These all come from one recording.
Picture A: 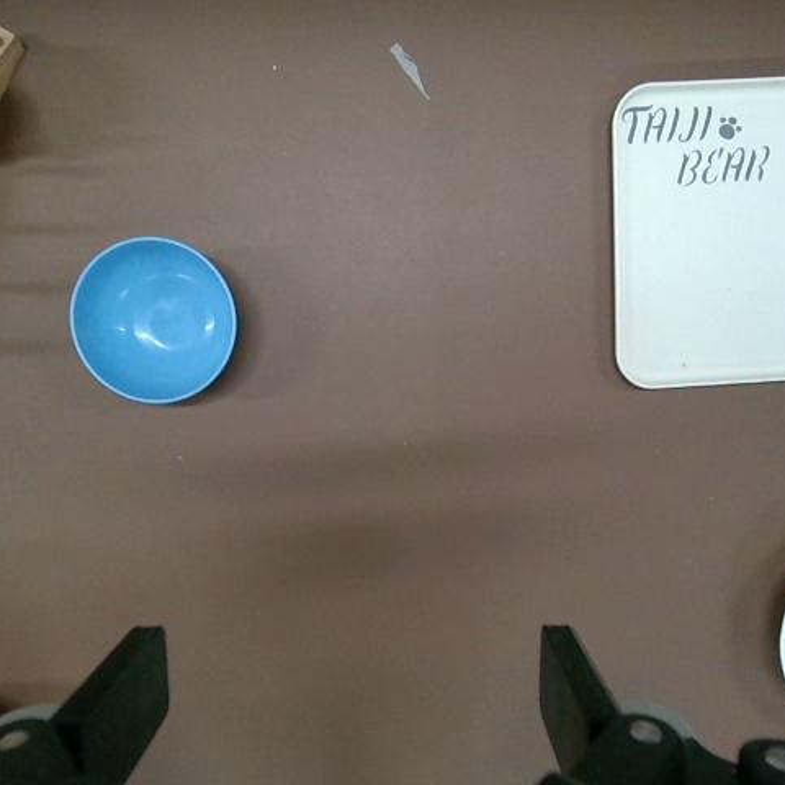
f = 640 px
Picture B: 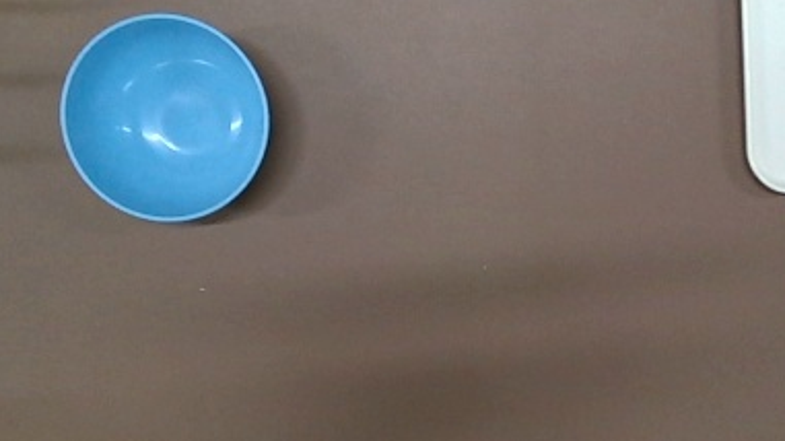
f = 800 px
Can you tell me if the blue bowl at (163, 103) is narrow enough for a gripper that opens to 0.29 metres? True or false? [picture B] true
